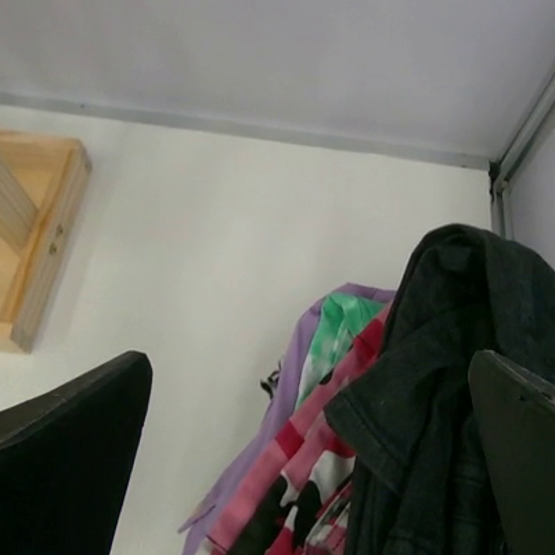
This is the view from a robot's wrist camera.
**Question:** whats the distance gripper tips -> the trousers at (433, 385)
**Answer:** 16.9 cm

